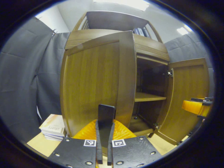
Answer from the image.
**What is the distance between the camera and the thin dark handle at pixel <106, 118>? (in millimetres) Number only.**
99

**is the surface at <85, 70> further away than 200 millimeters from cam
True or false?**
False.

**Which is the more distant of the surface at <117, 127> and the surface at <116, 90>?**
surface at <116, 90>

**Depth of the surface at <89, 101> from the viewer? (in millimetres) Number only.**
129

**What distance is the surface at <109, 122> from the camera at? (in millimetres) Number only.**
96

**Along the viewing direction, how far away is the surface at <90, 84>? (in millimetres) Number only.**
131

